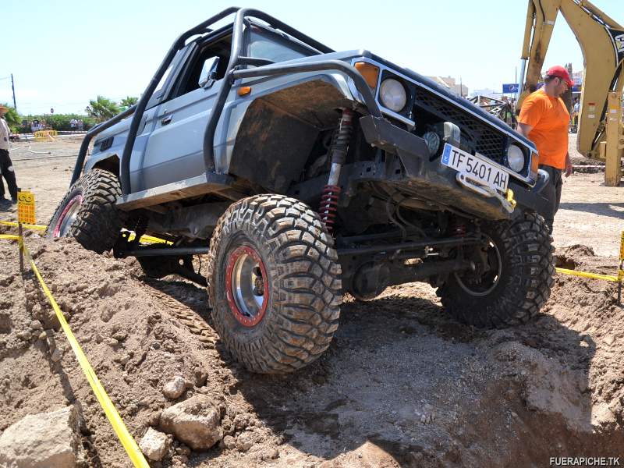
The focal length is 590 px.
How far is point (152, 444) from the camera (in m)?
2.67
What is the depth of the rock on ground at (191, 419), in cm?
278.1
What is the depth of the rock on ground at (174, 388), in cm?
300.8
